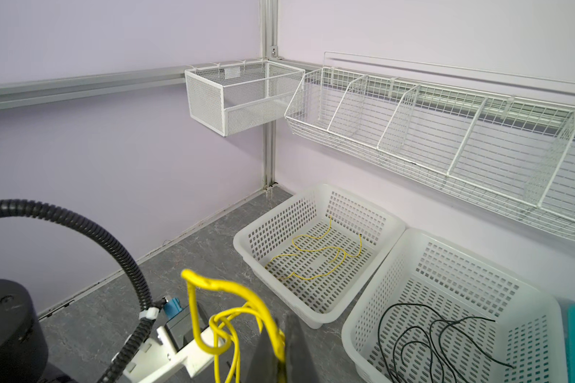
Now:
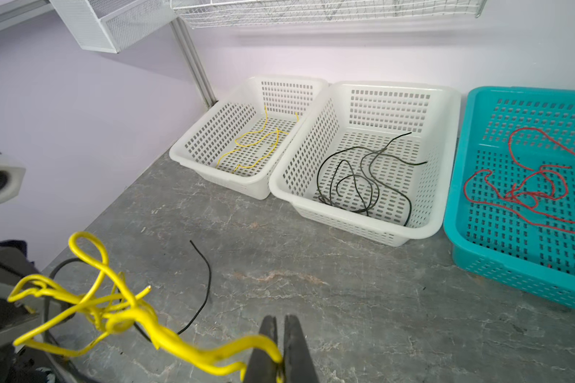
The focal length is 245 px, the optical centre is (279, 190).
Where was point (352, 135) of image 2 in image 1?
[417, 286]
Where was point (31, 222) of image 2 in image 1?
[69, 255]
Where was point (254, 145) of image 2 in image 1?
[310, 253]
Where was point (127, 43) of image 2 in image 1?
[236, 130]
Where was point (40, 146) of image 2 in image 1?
[115, 187]
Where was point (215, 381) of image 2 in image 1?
out of view
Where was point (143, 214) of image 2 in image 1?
[180, 287]
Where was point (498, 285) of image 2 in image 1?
out of view
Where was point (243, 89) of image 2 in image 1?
[313, 192]
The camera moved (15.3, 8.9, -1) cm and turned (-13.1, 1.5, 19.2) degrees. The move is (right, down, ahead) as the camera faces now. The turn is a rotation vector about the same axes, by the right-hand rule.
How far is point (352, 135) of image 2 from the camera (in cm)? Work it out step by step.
Match in image 1: (417, 286)
Lens distortion: small
Corrected for the turn = (417, 286) rotated by (13.1, -1.5, -19.2) degrees = (417, 180)
Parallax in x = 417 − 352 = 65 px
Pixels from centre = 417 − 279 = 138 px
Depth = (focal length × move right − pixels from centre × move ahead) / parallax = (245 × 15.3 − 138 × (-1)) / 65 = (3748.5 − (-138)) / 65 = 3886.5 / 65 = 59.8 cm
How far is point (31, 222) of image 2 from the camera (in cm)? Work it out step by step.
Match in image 1: (69, 255)
Lens distortion: small
Corrected for the turn = (69, 255) rotated by (13.1, -1.5, -19.2) degrees = (94, 262)
Parallax in x = 94 − 31 = 63 px
Pixels from centre = 94 − 279 = -185 px
Depth = (focal length × move right − pixels from centre × move ahead) / parallax = (245 × 15.3 − (-185) × (-1)) / 63 = (3748.5 − 185) / 63 = 3563.5 / 63 = 56.6 cm
